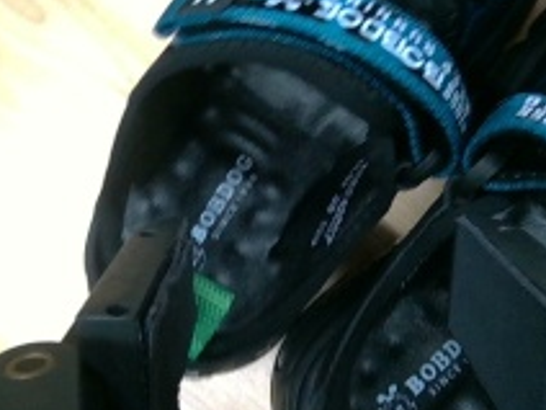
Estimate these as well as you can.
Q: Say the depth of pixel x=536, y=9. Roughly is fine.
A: 7 in.
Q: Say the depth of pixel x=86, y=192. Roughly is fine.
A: 8 in.
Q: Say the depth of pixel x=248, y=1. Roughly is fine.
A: 5 in.
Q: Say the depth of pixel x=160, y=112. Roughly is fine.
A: 6 in.
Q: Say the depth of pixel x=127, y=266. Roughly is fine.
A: 3 in.
